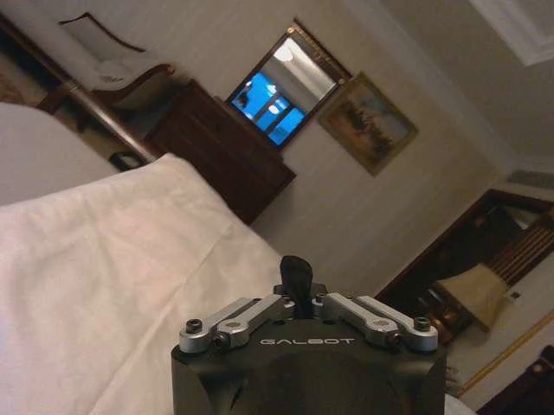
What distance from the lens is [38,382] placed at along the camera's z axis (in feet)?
1.102

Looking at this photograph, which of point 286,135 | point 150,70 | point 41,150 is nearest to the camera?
point 41,150

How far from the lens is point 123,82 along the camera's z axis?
251.0 centimetres

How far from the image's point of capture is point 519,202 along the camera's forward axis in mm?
2967

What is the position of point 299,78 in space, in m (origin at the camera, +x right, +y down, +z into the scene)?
(0.191, -1.255, 3.172)

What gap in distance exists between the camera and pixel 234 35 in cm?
310.8

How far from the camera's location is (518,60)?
2324 mm

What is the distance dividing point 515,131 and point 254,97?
240.8 cm

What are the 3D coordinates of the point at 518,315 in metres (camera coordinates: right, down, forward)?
(1.553, 0.665, 2.194)

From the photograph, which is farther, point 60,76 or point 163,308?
point 60,76

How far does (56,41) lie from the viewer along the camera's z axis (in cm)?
246.8

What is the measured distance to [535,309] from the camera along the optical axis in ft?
6.983

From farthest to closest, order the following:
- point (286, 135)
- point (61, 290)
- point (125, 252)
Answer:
1. point (286, 135)
2. point (125, 252)
3. point (61, 290)

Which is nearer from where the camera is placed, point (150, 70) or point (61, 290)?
point (61, 290)

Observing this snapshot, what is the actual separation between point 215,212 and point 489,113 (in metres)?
3.053

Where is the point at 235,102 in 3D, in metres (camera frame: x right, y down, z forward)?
(-0.401, -1.037, 3.199)

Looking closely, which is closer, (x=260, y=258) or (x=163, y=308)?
(x=163, y=308)

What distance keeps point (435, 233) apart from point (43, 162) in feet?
11.392

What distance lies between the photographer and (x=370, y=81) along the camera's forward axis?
10.573ft

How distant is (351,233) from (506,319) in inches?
62.10

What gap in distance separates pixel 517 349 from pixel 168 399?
91.22 inches

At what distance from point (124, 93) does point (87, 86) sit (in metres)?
0.274

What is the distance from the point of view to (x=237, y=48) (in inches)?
123.37
